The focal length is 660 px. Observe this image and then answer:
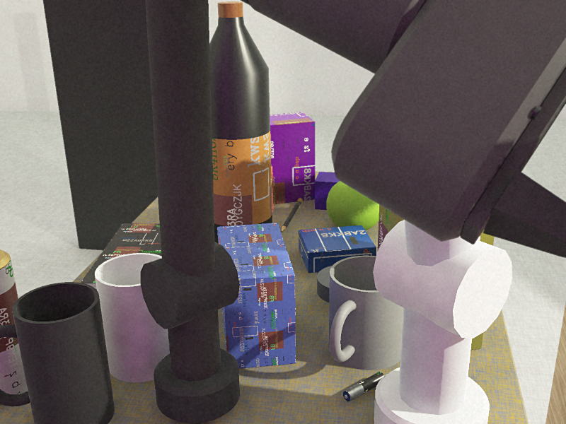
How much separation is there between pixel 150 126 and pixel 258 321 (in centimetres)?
158.8

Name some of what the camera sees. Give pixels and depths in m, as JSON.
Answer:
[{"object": "mug", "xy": [129, 319], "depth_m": 0.589}, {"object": "box", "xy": [260, 297], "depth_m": 0.605}, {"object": "pencil", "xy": [291, 214], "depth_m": 0.969}]

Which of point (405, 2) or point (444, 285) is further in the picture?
point (444, 285)

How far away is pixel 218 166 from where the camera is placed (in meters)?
0.82

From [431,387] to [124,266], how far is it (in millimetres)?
308

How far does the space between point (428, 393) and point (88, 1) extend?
71.26 inches

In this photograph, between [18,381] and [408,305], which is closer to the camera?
[408,305]

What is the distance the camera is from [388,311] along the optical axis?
606 mm

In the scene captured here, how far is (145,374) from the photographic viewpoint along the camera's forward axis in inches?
24.12

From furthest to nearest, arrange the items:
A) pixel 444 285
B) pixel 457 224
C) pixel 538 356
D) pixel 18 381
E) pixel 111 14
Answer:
pixel 111 14 > pixel 538 356 > pixel 18 381 > pixel 444 285 > pixel 457 224

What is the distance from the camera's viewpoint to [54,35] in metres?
2.05

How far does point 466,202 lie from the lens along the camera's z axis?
0.715ft

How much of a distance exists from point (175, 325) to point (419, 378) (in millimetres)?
194

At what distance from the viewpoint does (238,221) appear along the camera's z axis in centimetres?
84.5

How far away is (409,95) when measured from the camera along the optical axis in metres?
0.23

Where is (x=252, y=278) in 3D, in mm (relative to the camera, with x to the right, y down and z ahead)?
(-27, 60, 597)

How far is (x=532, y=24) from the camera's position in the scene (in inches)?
8.94

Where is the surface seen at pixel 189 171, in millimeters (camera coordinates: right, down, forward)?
(-68, -30, 484)
